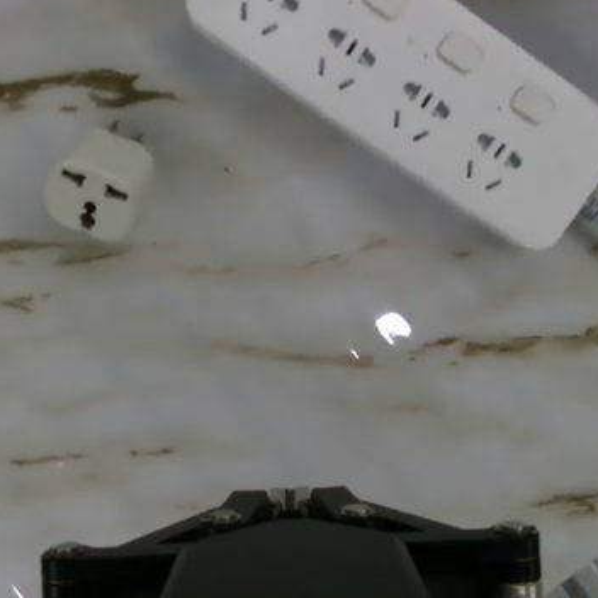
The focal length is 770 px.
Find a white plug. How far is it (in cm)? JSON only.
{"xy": [97, 182], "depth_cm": 33.8}
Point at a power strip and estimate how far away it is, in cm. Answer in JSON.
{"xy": [381, 53], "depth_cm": 34.8}
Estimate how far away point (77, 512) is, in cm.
40.6
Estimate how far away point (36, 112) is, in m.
0.370
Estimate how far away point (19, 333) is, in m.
0.387
